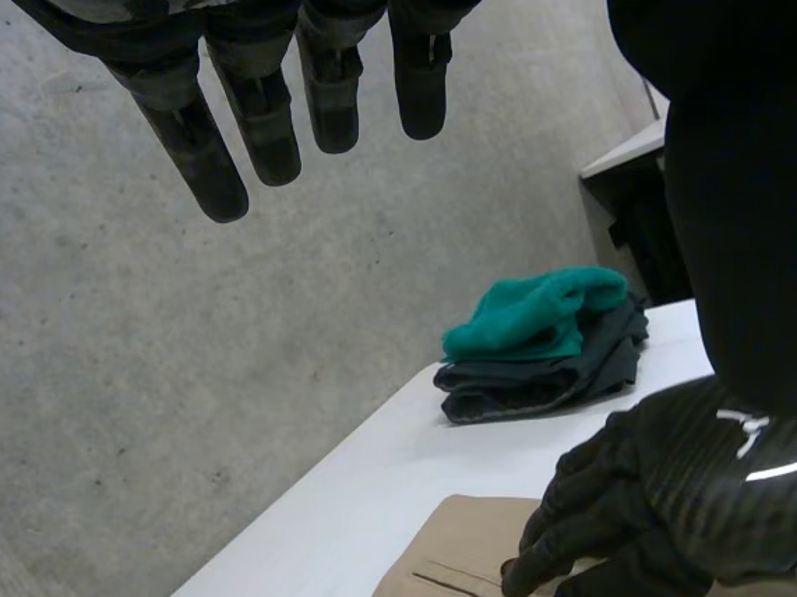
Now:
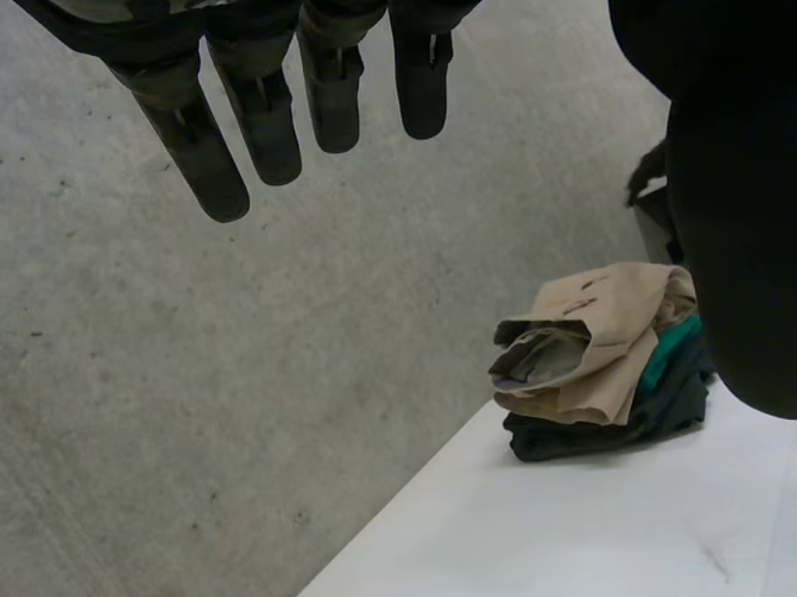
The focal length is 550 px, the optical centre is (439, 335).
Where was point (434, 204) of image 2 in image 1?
[379, 162]
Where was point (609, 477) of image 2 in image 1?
[539, 438]
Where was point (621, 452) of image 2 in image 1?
[552, 414]
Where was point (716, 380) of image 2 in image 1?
[649, 347]
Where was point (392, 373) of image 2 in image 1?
[326, 332]
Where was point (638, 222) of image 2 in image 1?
[583, 202]
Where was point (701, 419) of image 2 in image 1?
[632, 382]
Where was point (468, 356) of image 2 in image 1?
[406, 321]
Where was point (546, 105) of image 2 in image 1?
[499, 74]
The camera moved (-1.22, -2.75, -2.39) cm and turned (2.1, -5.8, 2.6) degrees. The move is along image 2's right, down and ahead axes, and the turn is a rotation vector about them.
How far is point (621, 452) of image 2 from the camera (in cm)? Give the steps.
In image 1: (552, 414)
Lens distortion: small
With the camera's turn undone = (552, 414) rotated by (-2.1, 5.8, -2.6) degrees = (616, 430)
Parallax in y = 430 - 452 = -22 px
Pixels from centre = 430 - 335 = 95 px
Depth = (focal length * move down - pixels from centre * move ahead) / parallax = (550 * (-2.75) - 95 * (-2.39)) / (-22) = (-1512.5 - (-227.05)) / (-22) = -1285.45 / (-22) = 58.4 cm
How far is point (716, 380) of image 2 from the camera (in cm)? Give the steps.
In image 1: (649, 347)
Lens distortion: small
With the camera's turn undone = (649, 347) rotated by (-2.1, 5.8, -2.6) degrees = (717, 357)
Parallax in y = 357 - 380 = -23 px
Pixels from centre = 357 - 335 = 22 px
Depth = (focal length * move down - pixels from centre * move ahead) / parallax = (550 * (-2.75) - 22 * (-2.39)) / (-23) = (-1512.5 - (-52.58)) / (-23) = -1459.92 / (-23) = 63.5 cm
